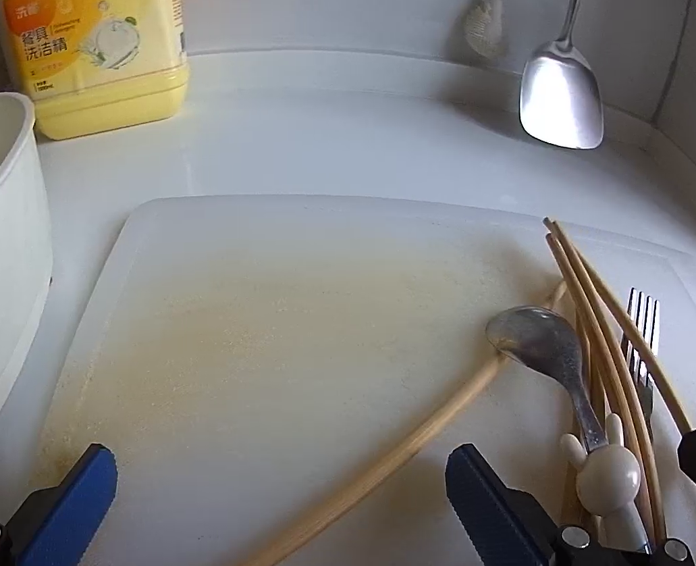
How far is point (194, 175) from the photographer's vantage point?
232 millimetres

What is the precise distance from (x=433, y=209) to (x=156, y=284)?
0.451ft

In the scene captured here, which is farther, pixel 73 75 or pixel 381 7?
pixel 381 7

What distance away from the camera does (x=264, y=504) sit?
102 millimetres

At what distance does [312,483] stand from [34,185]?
0.15 m

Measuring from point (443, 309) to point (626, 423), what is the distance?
84 millimetres

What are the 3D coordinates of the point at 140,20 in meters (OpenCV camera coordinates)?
(-0.134, -0.192, 0.224)

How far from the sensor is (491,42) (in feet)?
1.07

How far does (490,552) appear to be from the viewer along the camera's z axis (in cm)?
7.8

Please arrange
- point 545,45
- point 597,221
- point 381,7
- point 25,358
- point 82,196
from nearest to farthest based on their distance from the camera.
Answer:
point 25,358
point 82,196
point 597,221
point 545,45
point 381,7

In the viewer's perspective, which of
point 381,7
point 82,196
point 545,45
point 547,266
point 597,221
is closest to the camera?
point 547,266

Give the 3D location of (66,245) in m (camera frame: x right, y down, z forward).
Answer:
(-0.147, -0.024, 0.182)

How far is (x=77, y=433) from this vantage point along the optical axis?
106 mm

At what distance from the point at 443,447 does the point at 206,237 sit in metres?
0.13

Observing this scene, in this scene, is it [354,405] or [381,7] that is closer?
[354,405]

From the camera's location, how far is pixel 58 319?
0.15 metres

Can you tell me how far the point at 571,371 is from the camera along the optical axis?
4.90 inches

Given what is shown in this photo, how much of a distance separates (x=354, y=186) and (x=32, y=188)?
16.8cm

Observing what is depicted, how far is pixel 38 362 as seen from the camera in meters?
0.13

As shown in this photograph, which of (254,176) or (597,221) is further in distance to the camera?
(597,221)

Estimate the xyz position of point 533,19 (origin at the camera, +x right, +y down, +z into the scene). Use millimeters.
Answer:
(192, -261, 319)

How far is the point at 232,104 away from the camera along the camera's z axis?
1.038 ft

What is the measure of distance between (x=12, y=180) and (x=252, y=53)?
0.915ft
